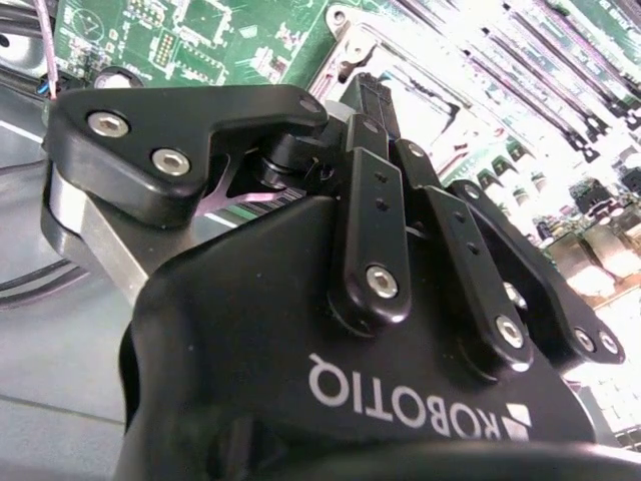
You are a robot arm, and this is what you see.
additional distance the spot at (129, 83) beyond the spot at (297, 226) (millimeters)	99
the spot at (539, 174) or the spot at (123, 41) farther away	spot at (539, 174)
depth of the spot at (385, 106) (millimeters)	132
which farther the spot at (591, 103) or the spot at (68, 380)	spot at (591, 103)
